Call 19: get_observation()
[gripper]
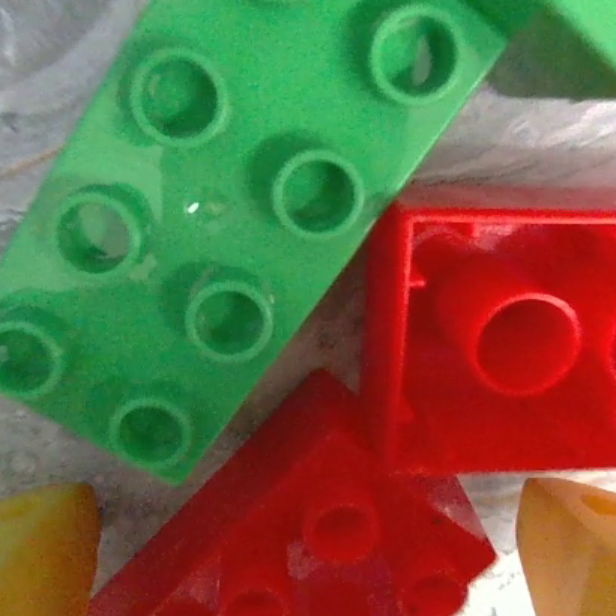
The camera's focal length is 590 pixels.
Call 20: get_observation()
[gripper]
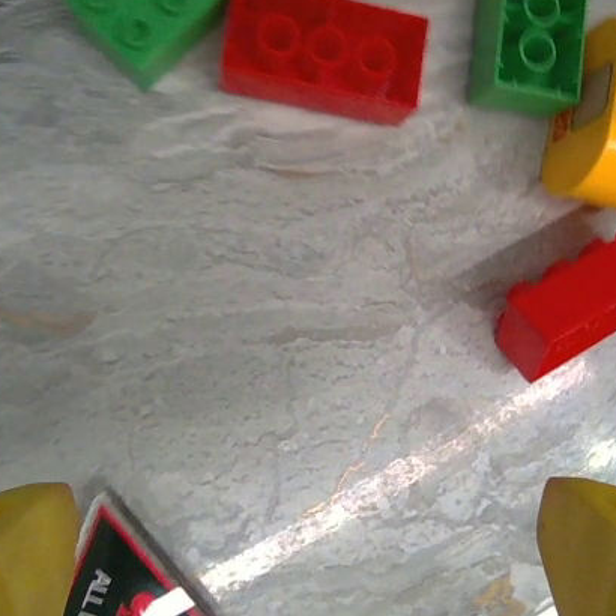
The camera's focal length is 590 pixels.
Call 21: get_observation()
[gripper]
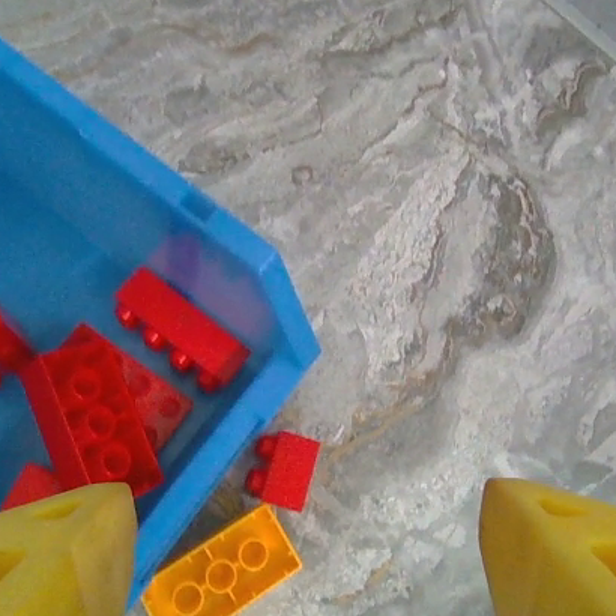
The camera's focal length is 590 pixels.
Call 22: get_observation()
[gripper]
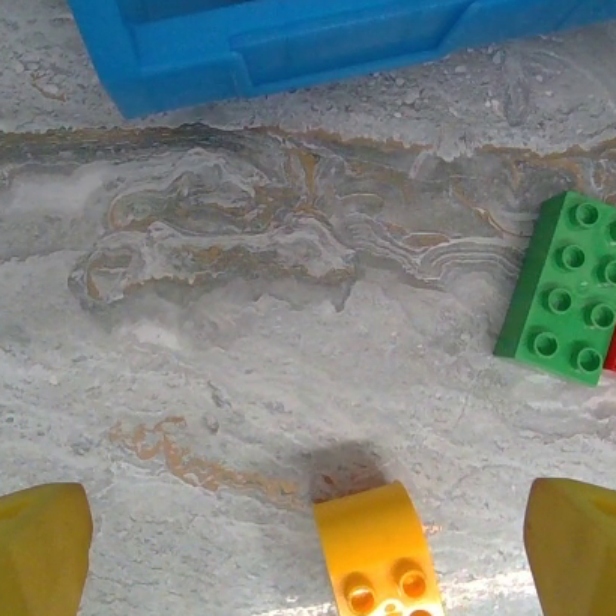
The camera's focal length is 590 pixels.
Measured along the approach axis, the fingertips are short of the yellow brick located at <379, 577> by 53 millimetres.
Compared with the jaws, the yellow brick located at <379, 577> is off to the right.
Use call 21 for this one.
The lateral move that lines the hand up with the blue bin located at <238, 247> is 22 millimetres left.
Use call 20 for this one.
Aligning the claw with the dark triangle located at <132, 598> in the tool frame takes 54 millimetres left and 95 millimetres down.
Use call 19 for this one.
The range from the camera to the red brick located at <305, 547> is 77 millimetres.
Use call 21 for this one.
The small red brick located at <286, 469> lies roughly 170 millimetres from the fingertips.
